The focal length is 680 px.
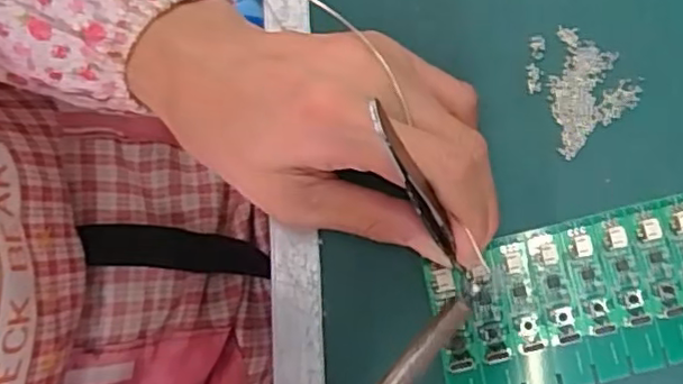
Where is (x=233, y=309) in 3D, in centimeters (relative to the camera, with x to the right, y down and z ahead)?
(-5.7, 6.6, 42.3)

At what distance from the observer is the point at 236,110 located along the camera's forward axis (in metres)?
0.241

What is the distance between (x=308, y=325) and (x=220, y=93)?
9.7cm

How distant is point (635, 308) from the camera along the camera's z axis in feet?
0.830

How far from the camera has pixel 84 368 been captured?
0.391 meters

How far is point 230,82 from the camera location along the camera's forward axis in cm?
24.4

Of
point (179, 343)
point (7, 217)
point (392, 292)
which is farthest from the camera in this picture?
point (179, 343)

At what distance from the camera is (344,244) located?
28.8cm

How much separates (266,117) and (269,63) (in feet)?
0.071

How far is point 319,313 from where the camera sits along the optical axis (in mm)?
283

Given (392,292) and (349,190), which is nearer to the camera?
(349,190)

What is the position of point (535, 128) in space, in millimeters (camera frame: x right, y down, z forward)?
(81, -26, 275)

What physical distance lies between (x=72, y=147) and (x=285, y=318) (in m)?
0.190

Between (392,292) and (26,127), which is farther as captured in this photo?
(26,127)

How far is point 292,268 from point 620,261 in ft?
0.428

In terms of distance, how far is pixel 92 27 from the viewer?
270 millimetres

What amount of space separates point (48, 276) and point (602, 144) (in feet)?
0.800

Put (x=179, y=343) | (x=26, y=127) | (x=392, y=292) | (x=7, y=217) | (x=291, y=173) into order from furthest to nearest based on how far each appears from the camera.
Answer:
(x=179, y=343) > (x=26, y=127) > (x=7, y=217) > (x=392, y=292) > (x=291, y=173)

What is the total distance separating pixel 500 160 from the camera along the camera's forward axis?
27.8cm

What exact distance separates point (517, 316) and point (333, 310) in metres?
0.073

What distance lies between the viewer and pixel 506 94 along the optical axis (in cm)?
27.9

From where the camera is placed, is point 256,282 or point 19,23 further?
point 256,282

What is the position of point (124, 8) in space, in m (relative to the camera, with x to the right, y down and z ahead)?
(-0.075, -0.067, 0.268)
